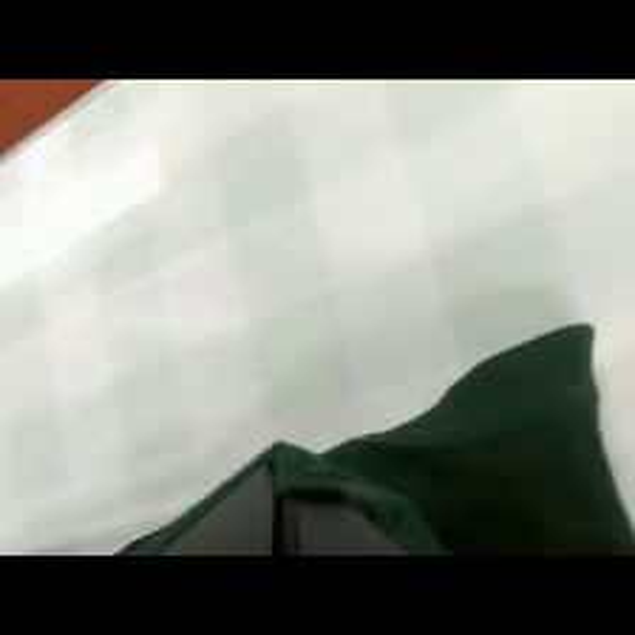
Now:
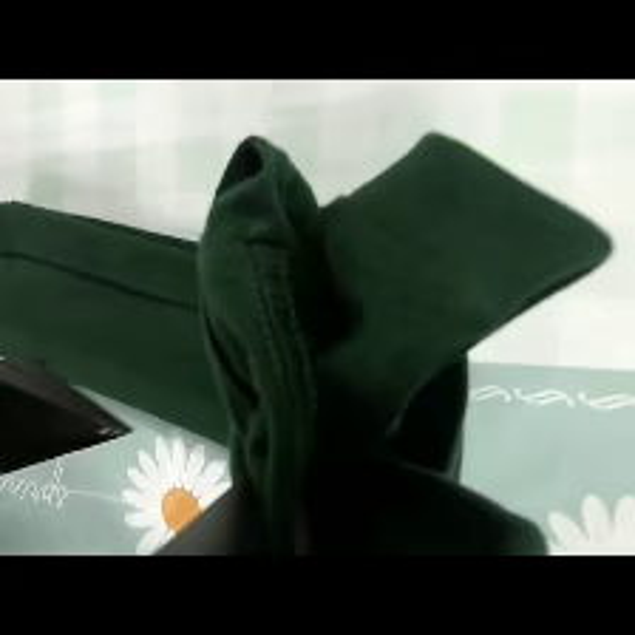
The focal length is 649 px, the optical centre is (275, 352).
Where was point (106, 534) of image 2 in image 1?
out of view
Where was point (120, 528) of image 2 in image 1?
out of view
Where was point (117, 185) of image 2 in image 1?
out of view
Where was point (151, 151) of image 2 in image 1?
out of view
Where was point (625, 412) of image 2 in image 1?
out of view
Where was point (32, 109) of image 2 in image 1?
out of view
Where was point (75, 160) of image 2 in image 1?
out of view
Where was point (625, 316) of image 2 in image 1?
out of view
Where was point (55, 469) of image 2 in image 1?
out of view
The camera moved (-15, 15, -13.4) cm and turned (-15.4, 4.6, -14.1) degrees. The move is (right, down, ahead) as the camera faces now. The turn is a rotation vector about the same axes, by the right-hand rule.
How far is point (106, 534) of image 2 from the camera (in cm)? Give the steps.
In image 1: out of view, so can't triangulate
Depth ~ 56.1 cm
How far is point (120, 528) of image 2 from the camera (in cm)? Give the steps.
In image 1: out of view, so can't triangulate
Depth ~ 55.2 cm
